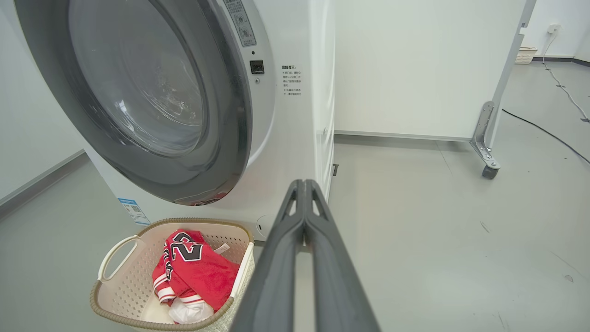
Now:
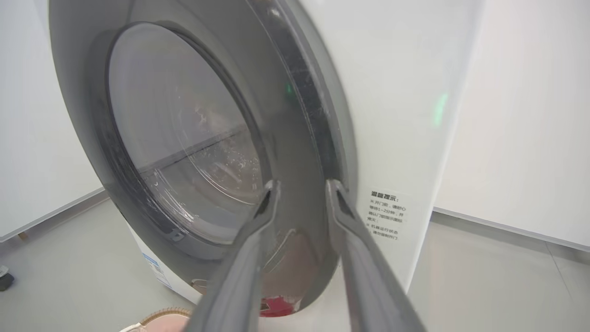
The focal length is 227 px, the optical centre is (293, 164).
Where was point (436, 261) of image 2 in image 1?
[362, 170]
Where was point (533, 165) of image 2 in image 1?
[411, 83]
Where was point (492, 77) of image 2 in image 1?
[373, 22]
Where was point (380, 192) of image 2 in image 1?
[285, 65]
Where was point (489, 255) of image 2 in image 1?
[397, 159]
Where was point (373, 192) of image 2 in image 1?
[282, 66]
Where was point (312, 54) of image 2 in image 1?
out of view
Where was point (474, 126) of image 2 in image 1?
[368, 62]
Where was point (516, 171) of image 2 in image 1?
[401, 91]
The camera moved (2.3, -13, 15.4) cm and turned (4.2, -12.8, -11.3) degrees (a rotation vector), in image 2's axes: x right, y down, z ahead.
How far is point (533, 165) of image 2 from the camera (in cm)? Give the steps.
Match in image 1: (411, 83)
Lens distortion: too large to triangulate
Estimated depth ≈ 54.6 cm
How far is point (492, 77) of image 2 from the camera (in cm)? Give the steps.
Match in image 1: (373, 22)
Lens distortion: too large to triangulate
Estimated depth ≈ 52.1 cm
